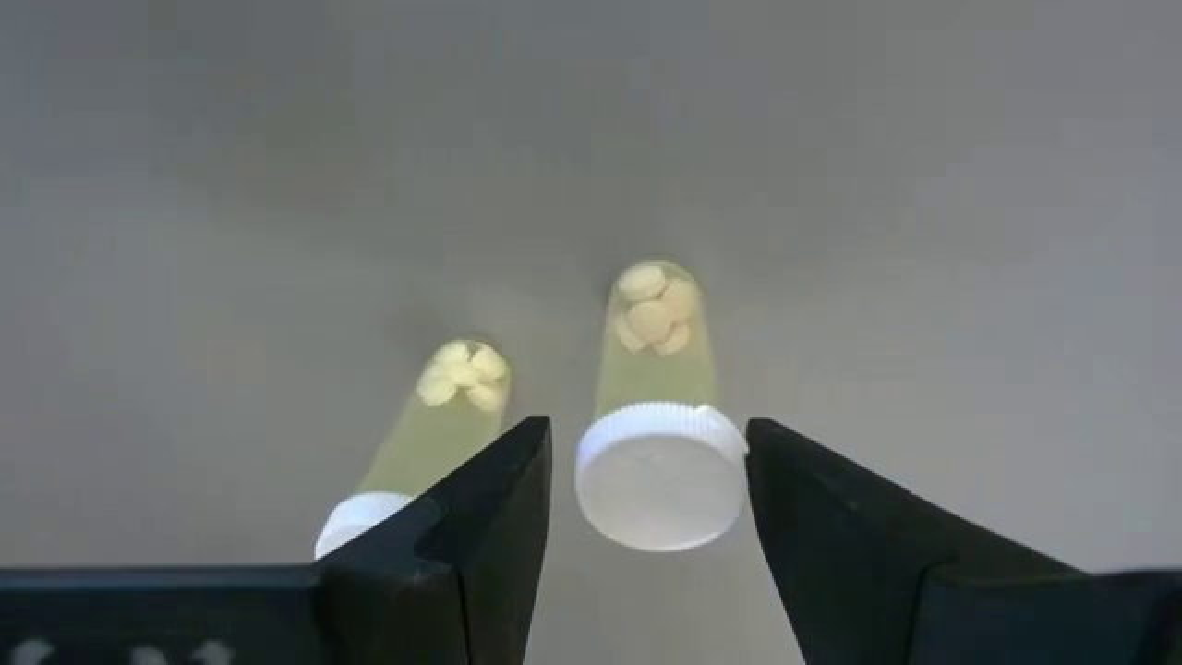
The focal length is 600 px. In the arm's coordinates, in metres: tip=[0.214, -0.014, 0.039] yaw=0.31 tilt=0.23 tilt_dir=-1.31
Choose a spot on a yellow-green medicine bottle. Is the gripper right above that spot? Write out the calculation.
Yellow-green medicine bottle: at (662, 446)
Where the gripper would land: (651, 442)
Offset right in the image ≈ 0.000 m
Offset up in the image ≈ 0.011 m
Image right, in the arm's axes = (cos(yaw), sin(yaw)) = (cos(0.31), sin(0.31)) = (0.952, 0.305)
Image up, in the arm's axes = (-sin(yaw), cos(yaw)) = (-0.305, 0.952)
Move = offset right × image right + offset up × image up = 0.000 × (0.952, 0.305) + 0.011 × (-0.305, 0.952) = (-0.003, 0.010) m
New position = tip + move = (0.214, -0.014) + (-0.003, 0.010) = (0.211, -0.004) m
Length of the move = √((-0.003)² + 0.010²) = 0.010 m
Lined up (within 0.02 m)? 0.010 < 0.02, so yes
